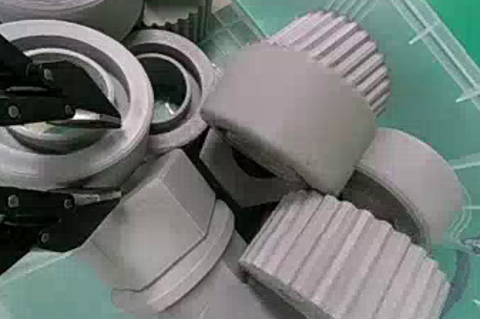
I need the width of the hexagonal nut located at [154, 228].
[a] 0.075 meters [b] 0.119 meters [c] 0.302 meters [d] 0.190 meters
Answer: [a]
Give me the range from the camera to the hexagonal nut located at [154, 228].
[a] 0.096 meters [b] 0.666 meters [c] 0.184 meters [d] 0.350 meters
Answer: [c]
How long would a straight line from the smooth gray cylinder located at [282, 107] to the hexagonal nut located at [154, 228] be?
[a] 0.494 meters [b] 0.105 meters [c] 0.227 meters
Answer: [b]
